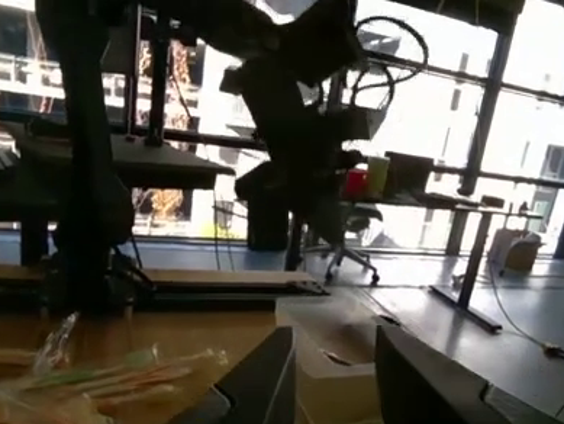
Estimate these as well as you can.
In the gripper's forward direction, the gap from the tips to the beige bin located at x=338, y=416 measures 31.1 cm.
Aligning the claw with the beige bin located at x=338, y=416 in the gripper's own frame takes 3.1 cm right and 27.1 cm down.
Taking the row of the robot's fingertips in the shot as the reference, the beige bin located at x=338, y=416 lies below it.
